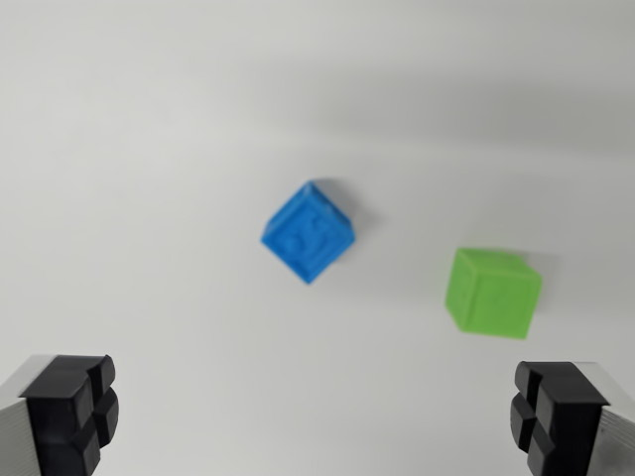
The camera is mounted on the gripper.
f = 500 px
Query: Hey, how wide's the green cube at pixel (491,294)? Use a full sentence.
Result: The breadth of the green cube at pixel (491,294) is about 7.6 centimeters.
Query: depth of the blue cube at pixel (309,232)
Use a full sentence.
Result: Relative to the camera, the blue cube at pixel (309,232) sits at a depth of 39.0 centimeters.
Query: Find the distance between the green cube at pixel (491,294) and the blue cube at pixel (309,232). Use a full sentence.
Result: Between the green cube at pixel (491,294) and the blue cube at pixel (309,232), the distance is 15.4 centimeters.
